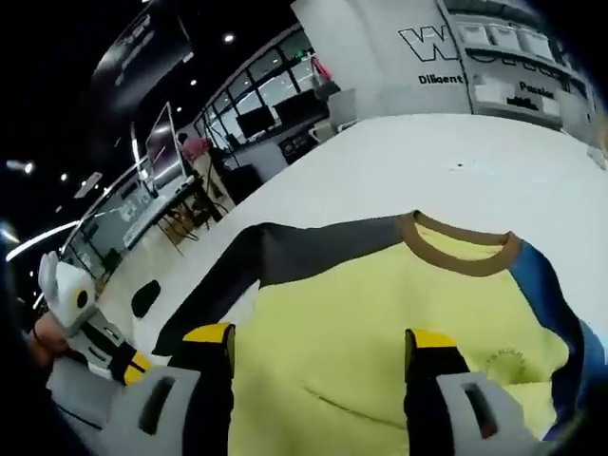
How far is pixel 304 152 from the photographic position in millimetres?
2056

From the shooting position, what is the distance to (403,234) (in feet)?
0.674

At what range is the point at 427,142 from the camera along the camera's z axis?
0.388m

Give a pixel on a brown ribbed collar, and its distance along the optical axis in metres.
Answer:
(462, 256), 0.153 metres

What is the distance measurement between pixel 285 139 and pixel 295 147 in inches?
6.06

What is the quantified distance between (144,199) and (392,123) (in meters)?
5.113

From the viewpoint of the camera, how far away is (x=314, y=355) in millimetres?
139

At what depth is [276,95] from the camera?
3.097m

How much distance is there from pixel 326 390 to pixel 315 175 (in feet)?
1.379

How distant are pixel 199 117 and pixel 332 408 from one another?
6667 millimetres

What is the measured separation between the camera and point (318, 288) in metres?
0.195

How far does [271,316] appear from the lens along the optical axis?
0.178 m

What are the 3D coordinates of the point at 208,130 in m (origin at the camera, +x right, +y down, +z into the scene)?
(-3.157, -3.160, 4.684)

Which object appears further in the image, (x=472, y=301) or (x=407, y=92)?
(x=407, y=92)

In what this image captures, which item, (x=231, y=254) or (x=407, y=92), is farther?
(x=407, y=92)

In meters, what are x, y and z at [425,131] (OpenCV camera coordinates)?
(0.320, -0.310, 0.462)

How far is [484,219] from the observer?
174 mm

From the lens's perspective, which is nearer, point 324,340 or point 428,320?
point 428,320
